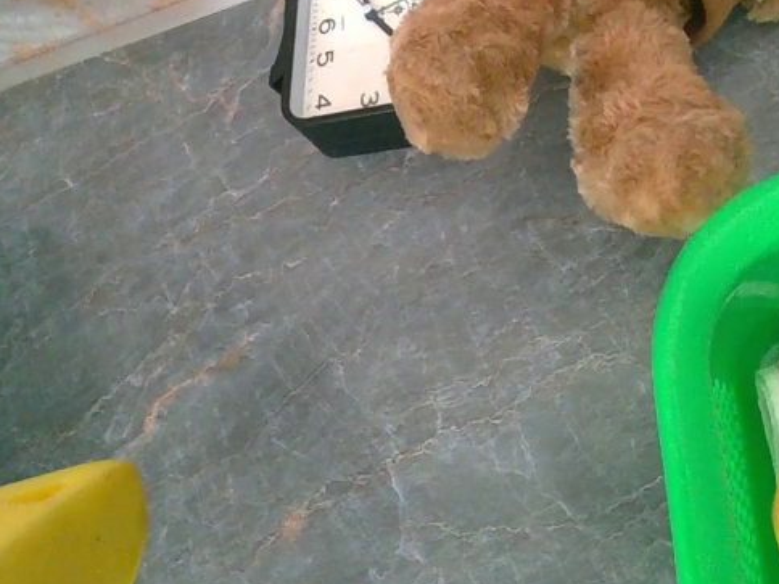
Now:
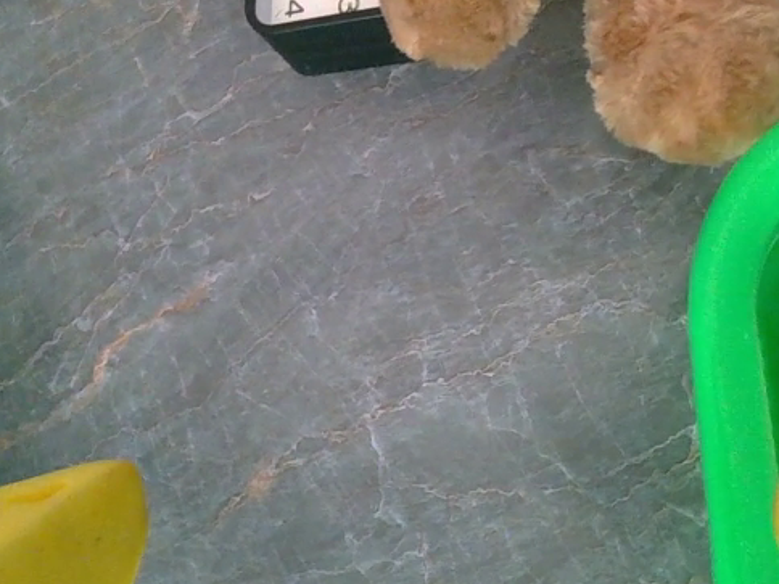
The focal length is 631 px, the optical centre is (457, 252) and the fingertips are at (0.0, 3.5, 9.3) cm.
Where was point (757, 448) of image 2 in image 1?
[712, 479]
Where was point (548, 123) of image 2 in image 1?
[544, 197]
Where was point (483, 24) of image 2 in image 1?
[480, 127]
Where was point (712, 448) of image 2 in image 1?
[674, 481]
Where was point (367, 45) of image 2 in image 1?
[385, 132]
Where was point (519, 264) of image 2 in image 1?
[521, 322]
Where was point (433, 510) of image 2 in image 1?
[447, 547]
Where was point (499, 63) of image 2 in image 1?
[498, 150]
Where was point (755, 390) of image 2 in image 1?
[711, 429]
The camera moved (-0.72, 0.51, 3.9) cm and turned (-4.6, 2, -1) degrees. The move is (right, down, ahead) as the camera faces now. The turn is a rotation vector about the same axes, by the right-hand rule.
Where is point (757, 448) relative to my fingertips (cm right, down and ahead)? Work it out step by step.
Match in image 1: (712, 479)
Lens distortion: small
Without the rotation = (712, 479) rotated by (4.6, -2, 1) degrees = (677, 425)
Parallax in x = 677 - 757 = -80 px
Pixels from centre = 677 - 457 = 220 px
Depth = (focal length × move right - pixels from centre × move ahead) / parallax = (631 × (-0.72) - 220 × 3.9) / (-80) = (-454.32 - 858) / (-80) = -1312.32 / (-80) = 16.4 cm
Right of the camera = (x - centre x) × depth / focal length = (757 - 457) × 16.4 / 631 = 7.8 cm
Down from the camera = (y - centre y) × depth / focal length = (448 - 252) × 16.4 / 631 = 5.1 cm
Offset = (right, down, depth) - fingertips = (7.8, 5.1, 16.4) - (0.0, 3.5, 9.3) = (7.8, 1.6, 7.1) cm
Between the fingers? no
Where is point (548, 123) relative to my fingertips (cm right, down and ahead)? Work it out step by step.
Match in image 1: (544, 197)
Lens distortion: small
Without the rotation = (544, 197) rotated by (4.6, -2, 1) degrees = (524, 147)
Parallax in x = 524 - 548 = -24 px
Pixels from centre = 524 - 457 = 67 px
Depth = (focal length × move right - pixels from centre × move ahead) / parallax = (631 × (-0.72) - 67 × 3.9) / (-24) = (-454.32 - 261.3) / (-24) = -715.62 / (-24) = 29.8 cm
Right of the camera = (x - centre x) × depth / focal length = (548 - 457) × 29.8 / 631 = 4.3 cm
Down from the camera = (y - centre y) × depth / focal length = (123 - 252) × 29.8 / 631 = -6.1 cm
Offset = (right, down, depth) - fingertips = (4.3, -6.1, 29.8) - (0.0, 3.5, 9.3) = (4.3, -9.6, 20.5) cm
Between the fingers? no
